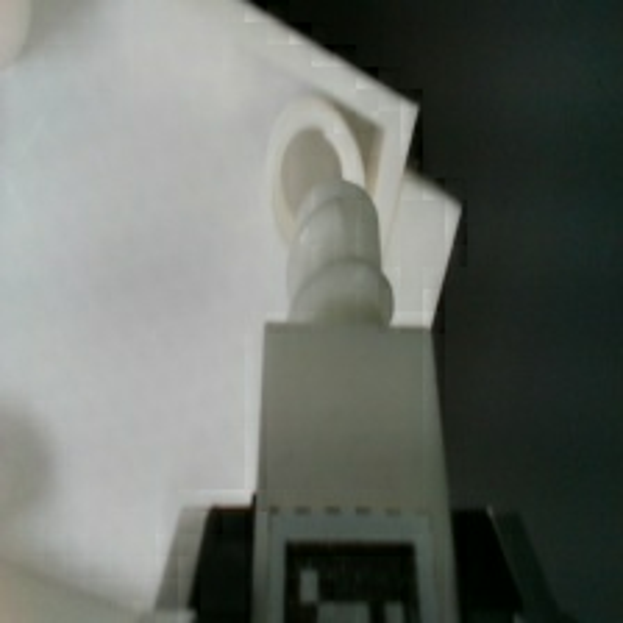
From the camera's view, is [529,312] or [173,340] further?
[529,312]

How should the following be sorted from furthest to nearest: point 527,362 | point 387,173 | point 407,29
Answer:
point 527,362 → point 407,29 → point 387,173

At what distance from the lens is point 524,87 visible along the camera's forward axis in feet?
0.534

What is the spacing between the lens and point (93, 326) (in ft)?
0.361

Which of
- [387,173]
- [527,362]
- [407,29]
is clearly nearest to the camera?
[387,173]

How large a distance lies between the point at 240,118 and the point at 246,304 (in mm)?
26

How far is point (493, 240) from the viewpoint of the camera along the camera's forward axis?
0.567ft

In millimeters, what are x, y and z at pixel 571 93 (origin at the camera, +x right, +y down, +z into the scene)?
(96, -45, 165)

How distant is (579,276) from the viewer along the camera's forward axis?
178 mm

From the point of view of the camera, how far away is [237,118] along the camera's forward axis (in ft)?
0.336

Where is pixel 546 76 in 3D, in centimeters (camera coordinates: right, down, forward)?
(8.5, -4.8, 16.3)

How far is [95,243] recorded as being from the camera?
0.349 feet

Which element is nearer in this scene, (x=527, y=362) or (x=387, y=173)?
(x=387, y=173)

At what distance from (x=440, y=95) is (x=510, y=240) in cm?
4.3

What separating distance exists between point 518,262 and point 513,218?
1.1 centimetres

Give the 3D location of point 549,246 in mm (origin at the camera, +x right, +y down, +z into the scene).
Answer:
(92, -13, 175)

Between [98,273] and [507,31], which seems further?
[507,31]

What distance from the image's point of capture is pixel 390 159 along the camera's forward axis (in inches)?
3.63

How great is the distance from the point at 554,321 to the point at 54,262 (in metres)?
0.177

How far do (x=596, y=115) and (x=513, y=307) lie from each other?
50mm

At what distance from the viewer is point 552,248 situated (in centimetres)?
17.5

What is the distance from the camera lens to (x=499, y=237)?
0.567 ft

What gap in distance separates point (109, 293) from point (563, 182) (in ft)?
0.528
